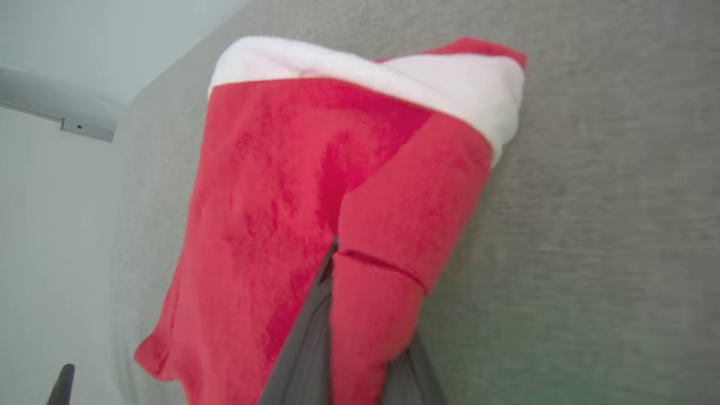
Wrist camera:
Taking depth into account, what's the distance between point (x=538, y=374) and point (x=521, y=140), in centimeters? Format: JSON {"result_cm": 7.9}
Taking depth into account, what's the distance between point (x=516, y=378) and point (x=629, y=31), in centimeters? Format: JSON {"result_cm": 12.4}
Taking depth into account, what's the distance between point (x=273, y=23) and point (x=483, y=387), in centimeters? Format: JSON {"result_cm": 26.9}
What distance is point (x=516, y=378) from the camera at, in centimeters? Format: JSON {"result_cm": 8.9}
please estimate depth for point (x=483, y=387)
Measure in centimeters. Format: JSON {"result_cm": 9.4}
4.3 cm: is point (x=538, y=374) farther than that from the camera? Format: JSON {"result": true}
